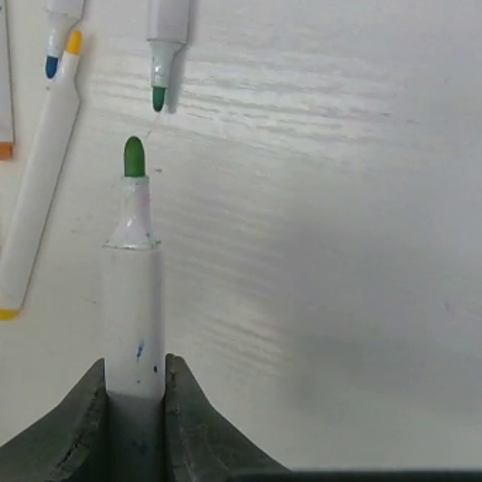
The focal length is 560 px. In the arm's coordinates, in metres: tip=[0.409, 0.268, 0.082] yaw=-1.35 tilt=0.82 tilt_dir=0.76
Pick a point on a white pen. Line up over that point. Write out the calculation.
White pen: at (163, 0)
Going straight down, the gripper lands at: (209, 331)
Error right in the image ≈ -0.009 m
Error up in the image ≈ 0.100 m
Image right, in the arm's axes = (cos(yaw), sin(yaw)) = (cos(-1.35), sin(-1.35)) = (0.219, -0.976)
Image up, in the arm's axes = (-sin(yaw), cos(yaw)) = (0.976, 0.219)
Move = error right × image right + error up × image up = -0.009 × (0.219, -0.976) + 0.100 × (0.976, 0.219) = (0.096, 0.031) m
New position = tip + move = (0.409, 0.268) + (0.096, 0.031) = (0.505, 0.299) m
Length of the move = √(0.096² + 0.031²) = 0.101 m
Lined up to begin with (within 0.02 m)? 0.101 ≥ 0.02, so no
